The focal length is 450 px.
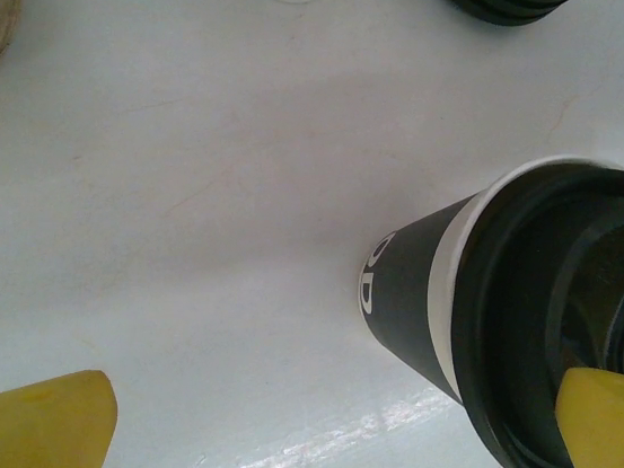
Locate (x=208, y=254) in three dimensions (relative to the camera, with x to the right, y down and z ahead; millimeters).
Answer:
(-47, 9, 204)

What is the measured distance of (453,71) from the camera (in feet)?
0.795

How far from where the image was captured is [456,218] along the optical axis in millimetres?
128

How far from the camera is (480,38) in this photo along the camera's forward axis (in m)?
0.248

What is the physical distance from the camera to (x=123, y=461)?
0.190 m

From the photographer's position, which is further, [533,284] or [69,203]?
[69,203]

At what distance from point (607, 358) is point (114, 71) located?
0.702ft

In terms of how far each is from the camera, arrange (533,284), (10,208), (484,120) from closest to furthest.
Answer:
1. (533,284)
2. (10,208)
3. (484,120)

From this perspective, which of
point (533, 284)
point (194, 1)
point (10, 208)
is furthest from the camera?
point (194, 1)

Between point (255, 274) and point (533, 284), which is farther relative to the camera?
point (255, 274)

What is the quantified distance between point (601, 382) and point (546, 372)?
0.62 inches

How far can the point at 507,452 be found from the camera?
10.6 centimetres

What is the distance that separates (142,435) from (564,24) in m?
0.322

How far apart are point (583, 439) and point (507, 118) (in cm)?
20.4

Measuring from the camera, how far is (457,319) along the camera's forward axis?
11.0cm

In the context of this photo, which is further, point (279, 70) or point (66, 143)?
point (279, 70)

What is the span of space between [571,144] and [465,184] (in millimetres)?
79

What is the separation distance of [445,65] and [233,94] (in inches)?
4.65

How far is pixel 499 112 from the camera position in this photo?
248 millimetres

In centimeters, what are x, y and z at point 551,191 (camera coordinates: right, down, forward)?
(6.1, -1.1, 11.1)

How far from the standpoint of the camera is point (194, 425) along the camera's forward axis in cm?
19.7

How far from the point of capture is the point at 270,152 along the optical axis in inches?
8.45

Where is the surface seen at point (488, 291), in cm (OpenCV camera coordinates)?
(4.3, 1.4, 10.7)
